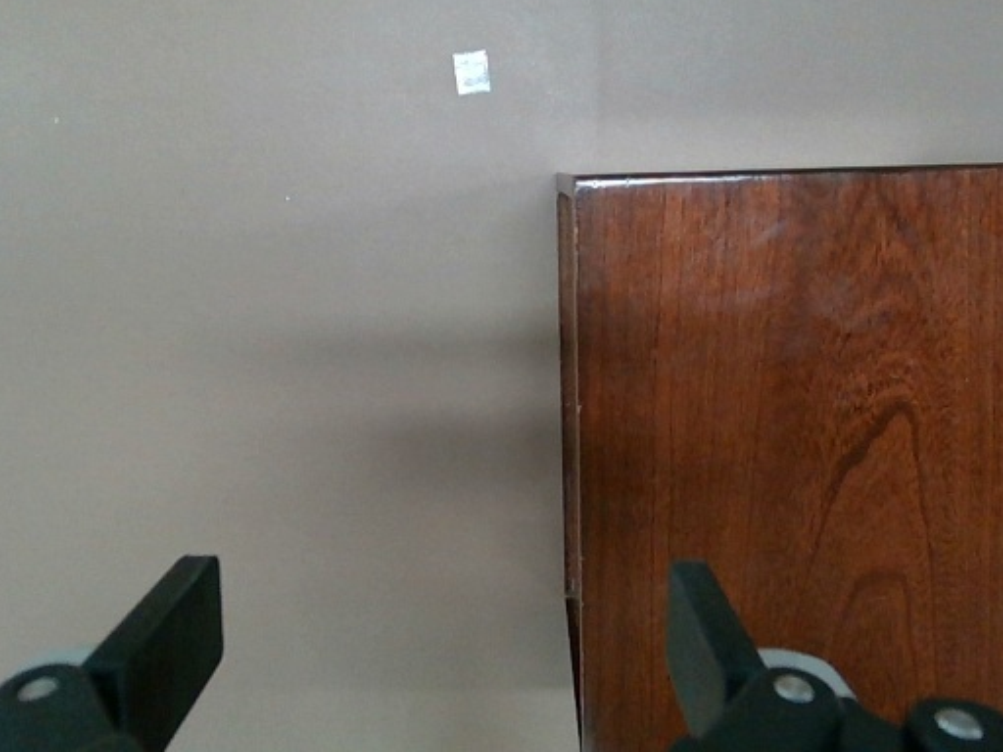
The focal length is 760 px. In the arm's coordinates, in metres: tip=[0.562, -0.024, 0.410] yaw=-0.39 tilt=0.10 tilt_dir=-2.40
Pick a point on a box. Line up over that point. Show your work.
Box: pixel (841, 437)
Spot straight below the gripper: (504, 275)
Error right in the image ~ 0.170 m
Error up in the image ~ -0.048 m
Image right, in the arm's axes = (cos(yaw), sin(yaw)) = (cos(-0.39), sin(-0.39)) = (0.925, -0.380)
Image up, in the arm's axes = (-sin(yaw), cos(yaw)) = (0.380, 0.925)
Move = error right * image right + error up * image up = 0.170 * (0.925, -0.380) + (-0.048) * (0.380, 0.925) = (0.139, -0.109) m
New position = tip + move = (0.562, -0.024) + (0.139, -0.109) = (0.701, -0.133) m
Distance to move = sqrt(0.139**2 + (-0.109)**2) = 0.177 m
Lined up before the move (within 0.02 m)? 0.177 >= 0.02, so no
